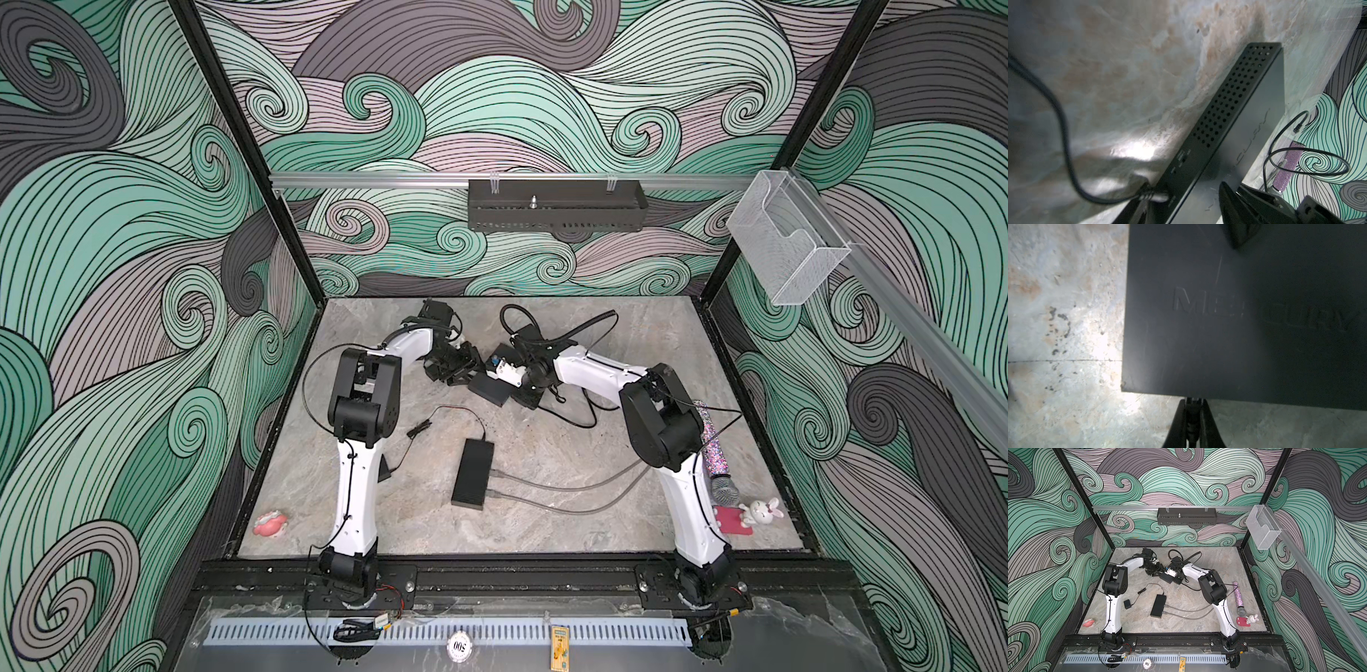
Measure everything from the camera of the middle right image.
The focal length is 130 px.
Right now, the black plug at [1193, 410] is 1.5 centimetres from the gripper tips.
